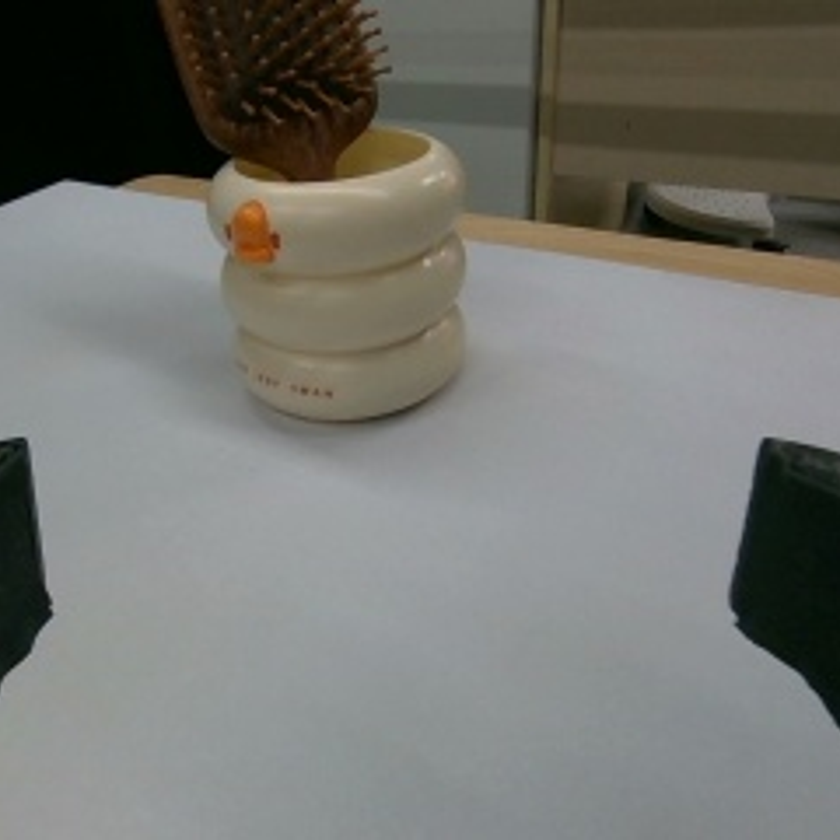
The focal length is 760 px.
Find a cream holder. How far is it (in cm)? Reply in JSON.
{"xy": [348, 260], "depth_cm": 27.3}
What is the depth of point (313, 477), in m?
0.290
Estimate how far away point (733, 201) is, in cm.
181.5
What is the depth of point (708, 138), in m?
1.293
